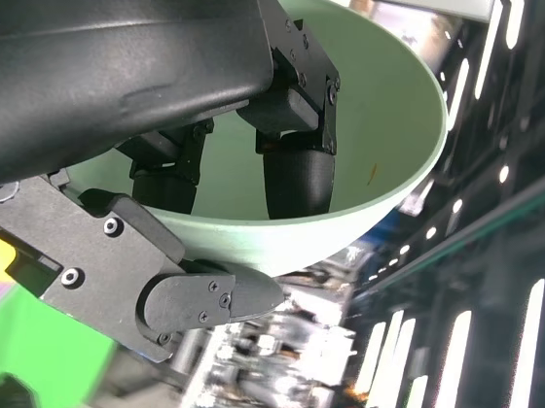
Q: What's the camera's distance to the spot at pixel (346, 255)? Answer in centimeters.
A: 602.5 cm.
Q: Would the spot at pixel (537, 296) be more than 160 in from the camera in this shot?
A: No.
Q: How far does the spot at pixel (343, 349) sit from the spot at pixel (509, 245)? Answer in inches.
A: 88.4 in.
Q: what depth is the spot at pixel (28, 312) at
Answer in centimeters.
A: 49.5 cm.
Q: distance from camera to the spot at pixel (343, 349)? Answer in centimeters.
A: 464.9 cm.
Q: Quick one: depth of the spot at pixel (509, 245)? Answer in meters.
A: 3.552 m.
